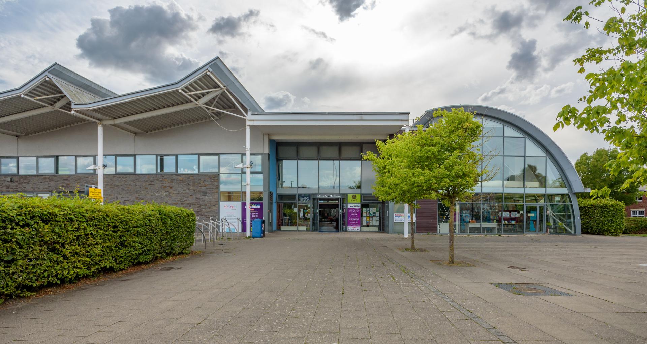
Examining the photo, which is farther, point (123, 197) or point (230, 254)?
point (123, 197)

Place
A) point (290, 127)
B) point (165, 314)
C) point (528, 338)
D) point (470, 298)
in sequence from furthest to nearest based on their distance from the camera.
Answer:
point (290, 127)
point (470, 298)
point (165, 314)
point (528, 338)

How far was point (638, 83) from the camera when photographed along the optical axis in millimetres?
3936

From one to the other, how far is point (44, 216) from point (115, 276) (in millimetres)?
2489

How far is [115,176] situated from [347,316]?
23075 mm

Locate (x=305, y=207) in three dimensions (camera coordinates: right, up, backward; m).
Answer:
(-1.20, -2.39, -24.36)

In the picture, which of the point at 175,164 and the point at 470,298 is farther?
the point at 175,164

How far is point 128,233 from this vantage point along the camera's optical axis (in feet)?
29.3

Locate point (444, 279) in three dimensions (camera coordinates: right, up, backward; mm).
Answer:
(2749, -2436, -8289)

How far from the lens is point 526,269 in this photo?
386 inches

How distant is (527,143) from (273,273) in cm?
2054

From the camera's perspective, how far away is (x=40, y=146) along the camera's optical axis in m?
24.5

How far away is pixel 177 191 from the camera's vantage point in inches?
910

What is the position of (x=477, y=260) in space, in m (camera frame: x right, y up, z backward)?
(4.91, -2.82, -11.65)

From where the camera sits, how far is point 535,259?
39.5 ft

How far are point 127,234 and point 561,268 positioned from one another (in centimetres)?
1147

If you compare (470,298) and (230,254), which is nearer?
(470,298)

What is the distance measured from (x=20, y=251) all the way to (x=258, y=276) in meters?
4.45

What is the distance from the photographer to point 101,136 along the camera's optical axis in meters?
20.0

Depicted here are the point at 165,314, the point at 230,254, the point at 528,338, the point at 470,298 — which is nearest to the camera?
the point at 528,338

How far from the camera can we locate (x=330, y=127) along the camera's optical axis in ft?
68.5

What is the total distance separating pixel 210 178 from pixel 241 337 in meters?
19.6

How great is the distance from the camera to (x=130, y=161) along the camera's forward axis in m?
23.7
